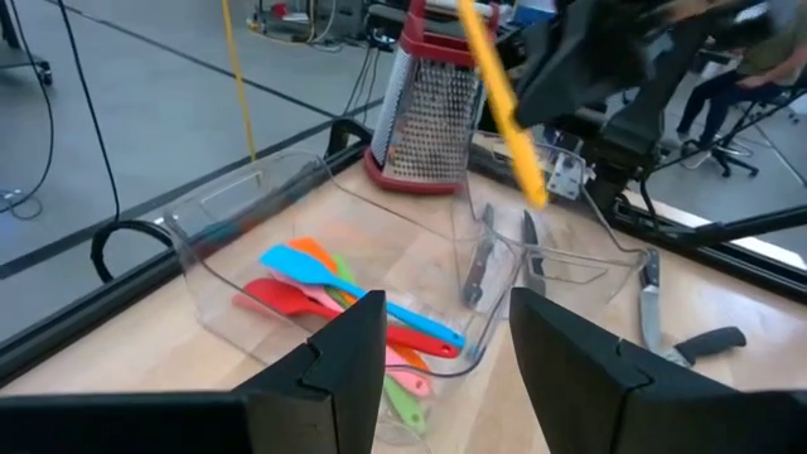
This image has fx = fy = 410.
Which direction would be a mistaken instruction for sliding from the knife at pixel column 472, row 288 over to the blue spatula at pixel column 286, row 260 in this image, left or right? right
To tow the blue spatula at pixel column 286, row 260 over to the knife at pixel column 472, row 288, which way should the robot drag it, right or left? right
